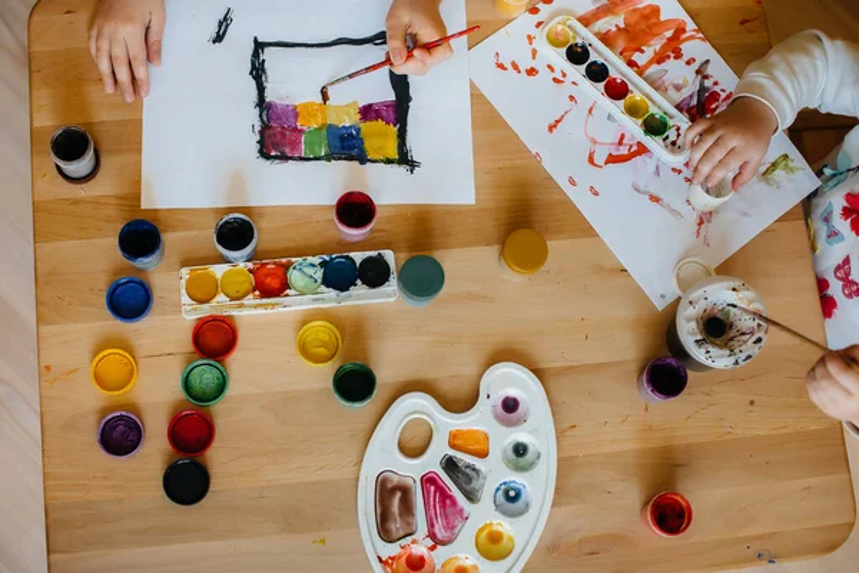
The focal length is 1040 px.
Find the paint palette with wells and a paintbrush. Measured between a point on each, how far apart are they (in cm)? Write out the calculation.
Paint palette with wells: at (288, 282), depth ≈ 89.8 cm
Paintbrush: at (390, 63), depth ≈ 93.9 cm
Difference across the image ≈ 21.6 cm
Depth difference = 93.9 - 89.8 = 4.1 cm
Distance = sqrt(difference across the image^2 + depth difference^2) = sqrt(21.6^2 + 4.1^2) = 22.0 cm
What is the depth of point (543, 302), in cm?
92.5
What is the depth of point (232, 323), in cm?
89.7
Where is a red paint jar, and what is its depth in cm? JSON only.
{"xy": [667, 514], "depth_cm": 89.1}
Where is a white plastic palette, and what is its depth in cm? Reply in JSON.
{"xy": [291, 294], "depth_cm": 89.1}
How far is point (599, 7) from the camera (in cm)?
99.4
